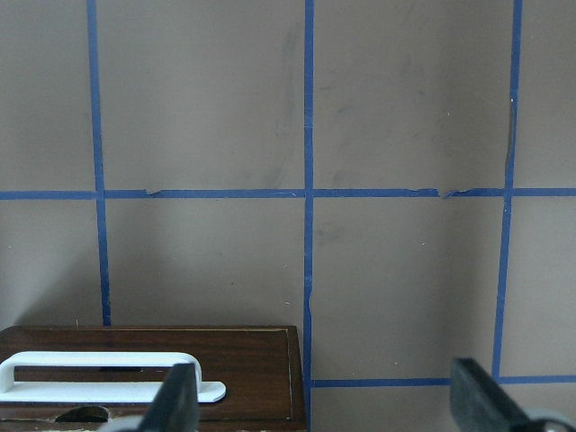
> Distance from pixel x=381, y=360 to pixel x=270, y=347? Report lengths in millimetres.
157
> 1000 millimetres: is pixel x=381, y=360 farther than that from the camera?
no
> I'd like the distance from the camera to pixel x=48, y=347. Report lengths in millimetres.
446
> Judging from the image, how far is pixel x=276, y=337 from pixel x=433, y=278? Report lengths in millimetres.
203
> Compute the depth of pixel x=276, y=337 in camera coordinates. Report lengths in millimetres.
478
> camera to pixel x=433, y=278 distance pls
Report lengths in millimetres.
510
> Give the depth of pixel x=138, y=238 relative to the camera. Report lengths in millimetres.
495
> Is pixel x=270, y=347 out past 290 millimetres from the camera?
yes
